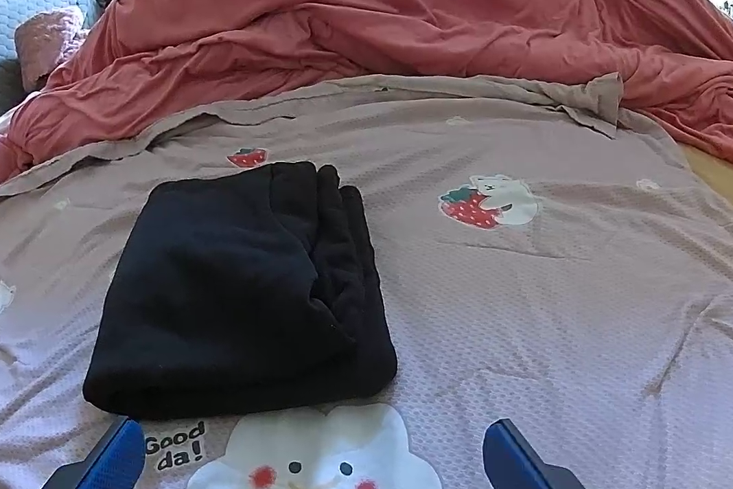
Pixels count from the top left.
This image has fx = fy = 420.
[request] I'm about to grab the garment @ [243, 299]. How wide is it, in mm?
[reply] Roughly 199 mm.
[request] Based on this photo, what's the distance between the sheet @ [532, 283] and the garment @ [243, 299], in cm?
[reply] Roughly 21.3 cm.
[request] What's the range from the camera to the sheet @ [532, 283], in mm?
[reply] Roughly 290 mm.
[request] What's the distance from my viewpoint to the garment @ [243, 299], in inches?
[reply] Roughly 10.1 in.
